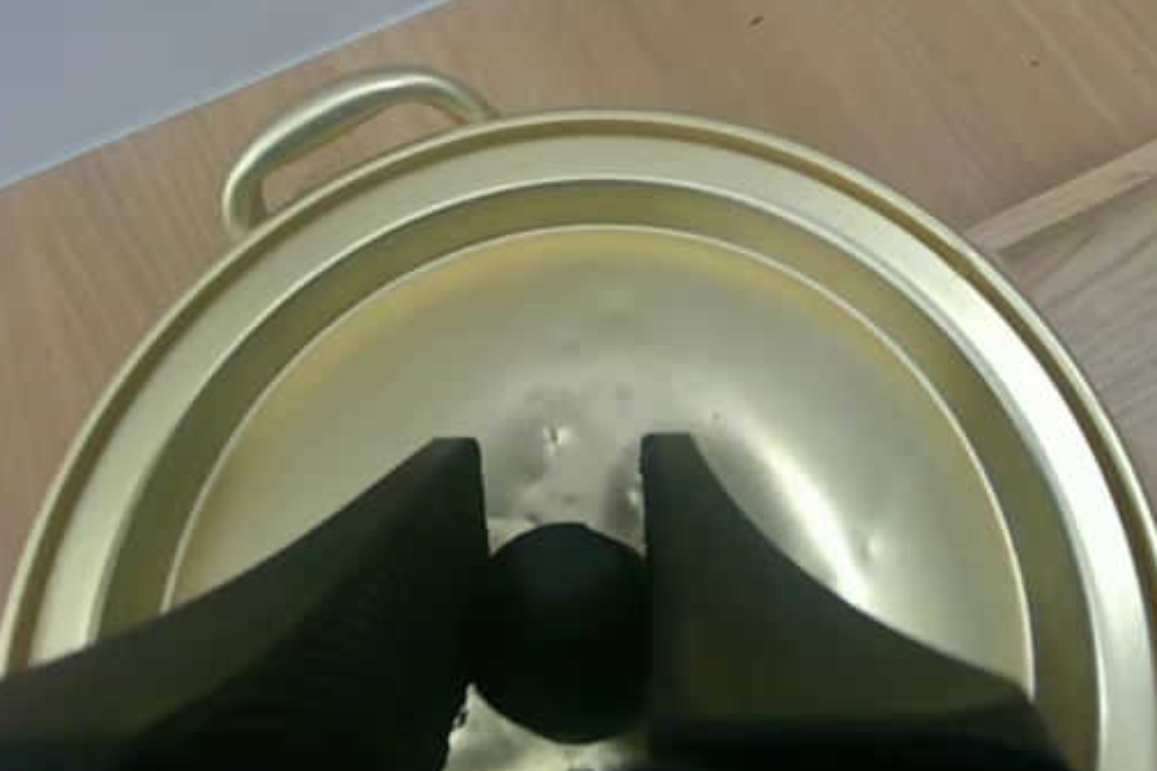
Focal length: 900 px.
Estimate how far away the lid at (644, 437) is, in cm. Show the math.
Real size: about 16.6 cm
Edge pixels: (132, 360), (1144, 512)
Size in the image = sqrt((1144 - 132)^2 + (512 - 360)^2) = 1023 px
Depth = focal length * real size / size in the image = 900 * 16.6 / 1023 = 14.6 cm
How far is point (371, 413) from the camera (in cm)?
15.3
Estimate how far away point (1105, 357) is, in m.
0.213
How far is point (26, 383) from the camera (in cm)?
23.3
